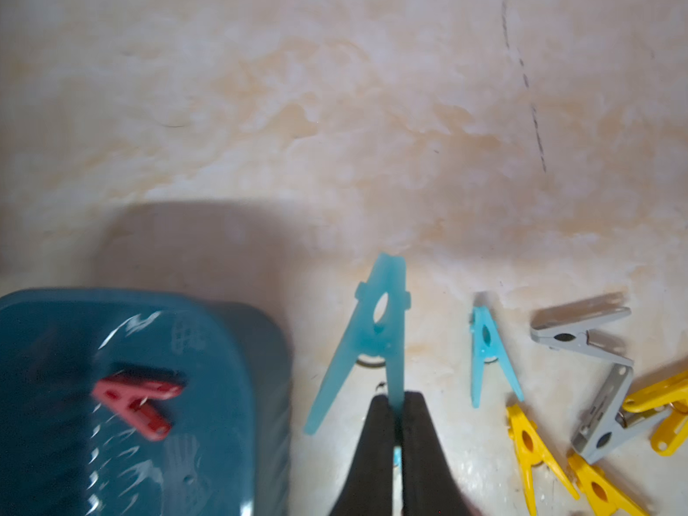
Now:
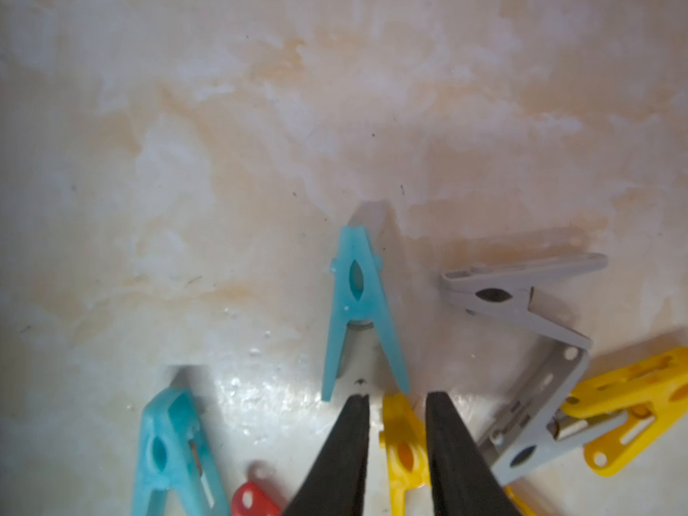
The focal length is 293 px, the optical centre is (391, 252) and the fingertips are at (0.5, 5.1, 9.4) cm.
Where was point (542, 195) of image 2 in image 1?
[583, 277]
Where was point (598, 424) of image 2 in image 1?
[651, 416]
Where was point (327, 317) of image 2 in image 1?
[468, 359]
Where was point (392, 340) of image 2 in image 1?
[509, 369]
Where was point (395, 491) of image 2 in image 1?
[524, 467]
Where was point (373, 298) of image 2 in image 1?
[496, 345]
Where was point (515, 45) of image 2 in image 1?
[551, 203]
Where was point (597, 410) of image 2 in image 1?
[647, 407]
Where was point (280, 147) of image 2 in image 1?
[435, 269]
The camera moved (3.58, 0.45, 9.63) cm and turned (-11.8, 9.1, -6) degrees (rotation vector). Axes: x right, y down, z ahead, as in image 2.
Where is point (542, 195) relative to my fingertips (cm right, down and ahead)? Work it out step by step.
Match in image 1: (583, 277)
Lens distortion: small, but non-square pixels can throw off triangulation
Depth by eye ≈ 10.5 cm
Right of the camera = (x − centre x) × depth ÷ focal length = (542 − 391) × 10.5 ÷ 293 = 5.4 cm
Down from the camera = (y − centre y) × depth ÷ focal length = (195 − 252) × 10.5 ÷ 293 = -2.0 cm
From the fingertips = (right, down, depth) − fingertips = (5.4, -2.0, 10.5) − (0.5, 5.1, 9.4) = (4.9, -7.1, 1.1) cm
Between the fingers? no
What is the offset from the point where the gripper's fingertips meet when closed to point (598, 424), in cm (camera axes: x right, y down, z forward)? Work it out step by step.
Match in image 1: (651, 416)
Lens distortion: small
Without the rotation = (651, 416) rotated by (11.8, -9.1, 6) degrees = (549, 350)
Shift in y = 350 − 424 = -74 px
Pixels from centre = 350 − 252 = 98 px
Depth = (focal length × move down − pixels from centre × move ahead) ÷ shift = (293 × 0.45 − 98 × 9.63) ÷ (-74) = (131.85 − 943.74) ÷ (-74) = -811.89 ÷ (-74) = 11.0 cm
Right of the camera ≈ 7.8 cm
Down from the camera ≈ 6.0 cm
From the fingertips = (right, down, depth) − fingertips = (7.8, 6.0, 11.0) − (0.5, 5.1, 9.4) = (7.3, 0.9, 1.6) cm
Between the fingers? no
